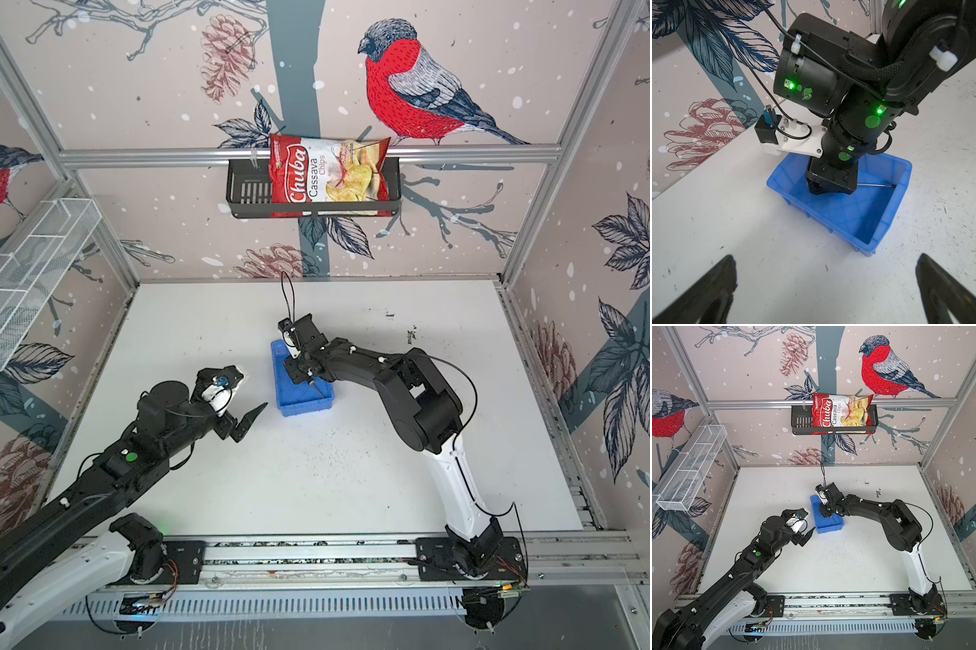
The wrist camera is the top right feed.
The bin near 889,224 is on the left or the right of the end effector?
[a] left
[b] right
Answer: b
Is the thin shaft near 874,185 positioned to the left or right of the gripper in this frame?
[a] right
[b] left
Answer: a
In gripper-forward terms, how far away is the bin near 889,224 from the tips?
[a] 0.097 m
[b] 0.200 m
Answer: a
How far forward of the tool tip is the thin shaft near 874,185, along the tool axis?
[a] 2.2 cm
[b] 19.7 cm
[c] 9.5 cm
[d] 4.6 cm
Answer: b
